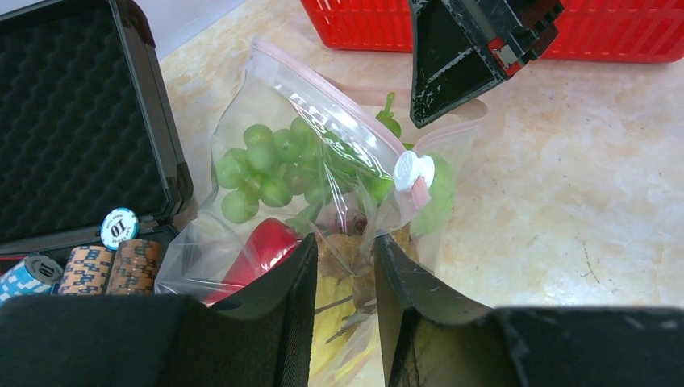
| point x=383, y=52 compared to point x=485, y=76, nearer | point x=485, y=76 |
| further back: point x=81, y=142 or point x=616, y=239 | point x=81, y=142 |
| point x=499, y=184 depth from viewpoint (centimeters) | 32.1 |
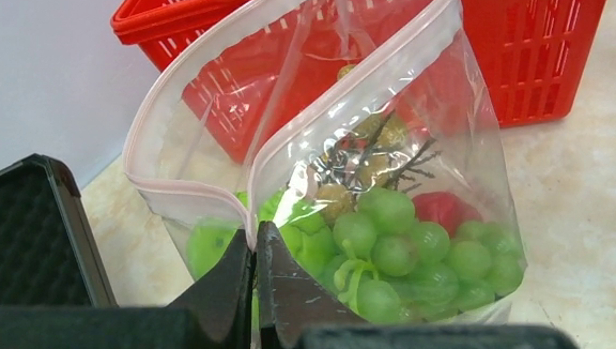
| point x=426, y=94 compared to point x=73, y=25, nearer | point x=426, y=94 |
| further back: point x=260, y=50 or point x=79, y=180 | point x=79, y=180 |
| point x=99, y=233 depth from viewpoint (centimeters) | 59.3 |
